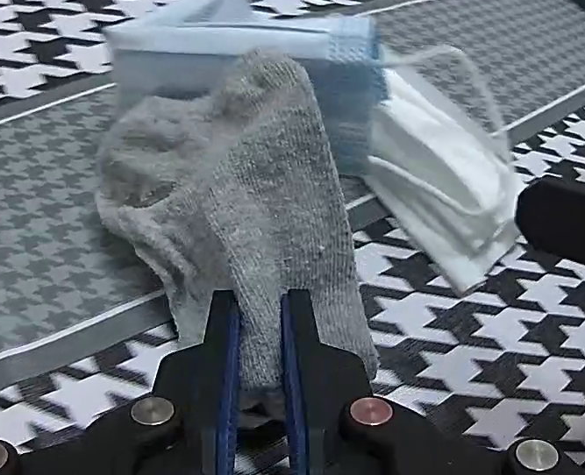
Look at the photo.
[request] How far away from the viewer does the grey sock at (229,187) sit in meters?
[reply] 0.128 m
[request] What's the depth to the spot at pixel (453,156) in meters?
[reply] 0.178 m
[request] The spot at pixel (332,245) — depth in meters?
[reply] 0.127 m
